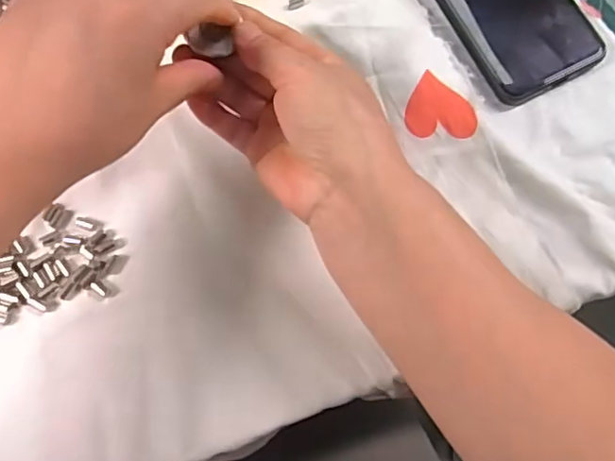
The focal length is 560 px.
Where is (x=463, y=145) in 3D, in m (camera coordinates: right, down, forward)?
(0.093, -0.051, 0.323)

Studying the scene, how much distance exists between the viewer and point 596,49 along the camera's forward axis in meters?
0.331

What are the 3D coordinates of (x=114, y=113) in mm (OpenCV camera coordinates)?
(-76, -46, 222)

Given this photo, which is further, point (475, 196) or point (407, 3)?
point (407, 3)

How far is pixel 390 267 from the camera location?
233 mm

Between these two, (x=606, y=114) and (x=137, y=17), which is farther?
(x=606, y=114)

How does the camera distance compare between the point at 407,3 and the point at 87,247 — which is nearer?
the point at 87,247

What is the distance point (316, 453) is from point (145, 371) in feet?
0.748

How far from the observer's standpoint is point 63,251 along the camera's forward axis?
1.052ft

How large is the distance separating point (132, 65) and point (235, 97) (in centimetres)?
8.3

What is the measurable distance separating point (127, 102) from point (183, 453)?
175mm

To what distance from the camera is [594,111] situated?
0.332 metres

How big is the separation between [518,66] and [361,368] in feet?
0.670

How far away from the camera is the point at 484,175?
1.045 feet

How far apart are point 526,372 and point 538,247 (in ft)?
0.342

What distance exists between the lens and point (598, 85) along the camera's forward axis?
0.335 m

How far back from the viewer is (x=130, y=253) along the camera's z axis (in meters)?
0.321

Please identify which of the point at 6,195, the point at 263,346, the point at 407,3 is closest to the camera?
the point at 6,195

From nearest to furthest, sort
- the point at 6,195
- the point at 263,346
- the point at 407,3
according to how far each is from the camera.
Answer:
the point at 6,195
the point at 263,346
the point at 407,3

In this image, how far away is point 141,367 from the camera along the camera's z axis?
11.94 inches

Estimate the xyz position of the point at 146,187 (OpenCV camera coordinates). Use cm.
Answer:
(-9.3, -2.6, 33.1)

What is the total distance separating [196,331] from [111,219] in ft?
0.268

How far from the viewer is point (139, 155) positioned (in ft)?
1.100
